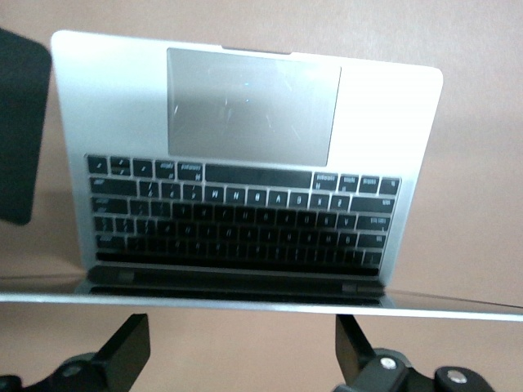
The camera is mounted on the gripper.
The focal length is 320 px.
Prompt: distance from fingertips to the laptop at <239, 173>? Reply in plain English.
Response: Straight-line range from the fingertips to the laptop at <239, 173>: 139 mm.

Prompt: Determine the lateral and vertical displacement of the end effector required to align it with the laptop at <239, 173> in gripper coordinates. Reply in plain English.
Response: The in-plane displacement from the gripper axis to the laptop at <239, 173> amounts to 11 mm to the left and 75 mm up.

